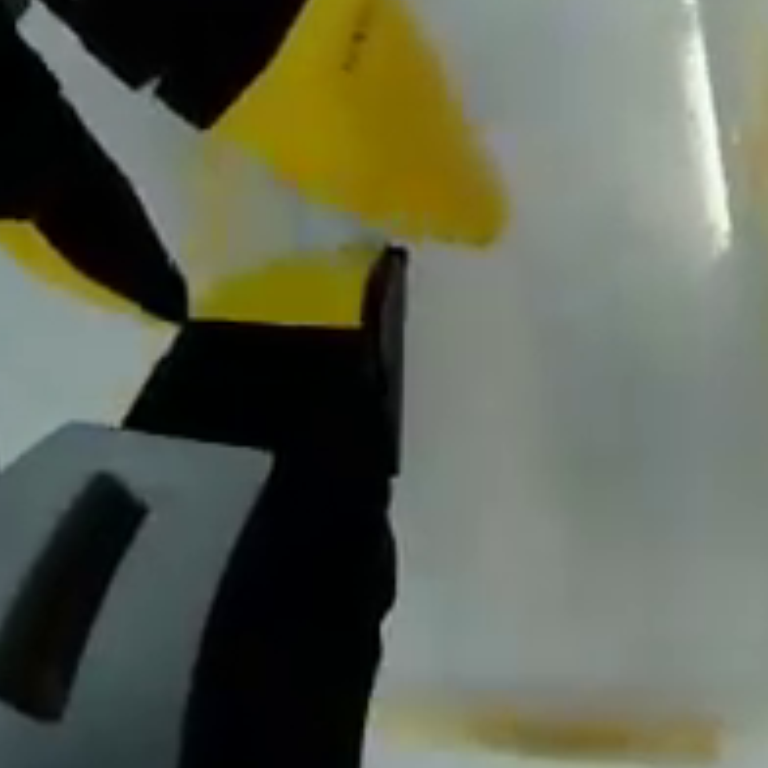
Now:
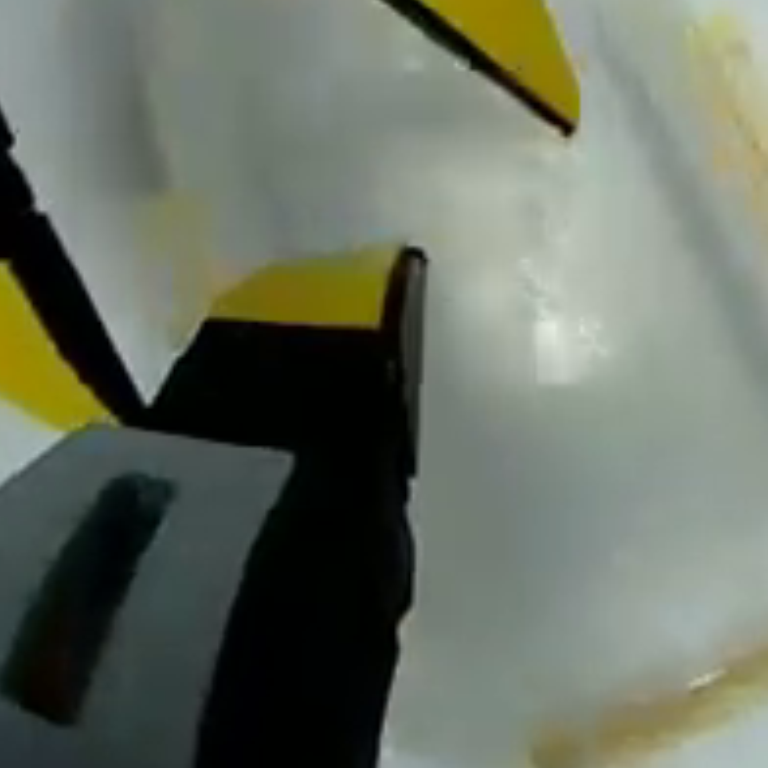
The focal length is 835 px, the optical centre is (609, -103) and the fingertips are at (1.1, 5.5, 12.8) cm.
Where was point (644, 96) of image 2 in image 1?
[719, 107]
